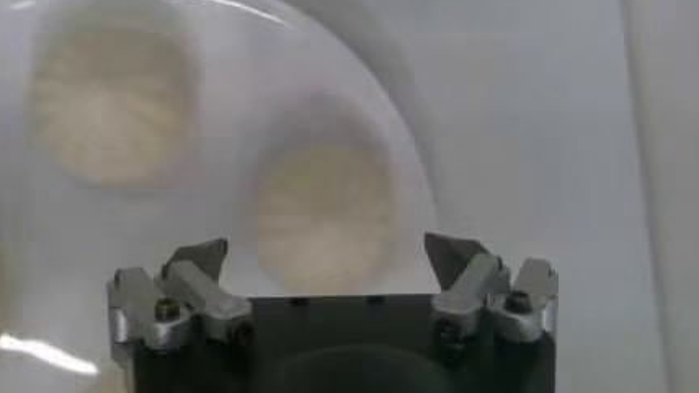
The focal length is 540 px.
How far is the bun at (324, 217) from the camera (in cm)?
31.2
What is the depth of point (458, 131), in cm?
34.1
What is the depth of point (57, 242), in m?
0.282
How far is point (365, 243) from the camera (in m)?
0.311
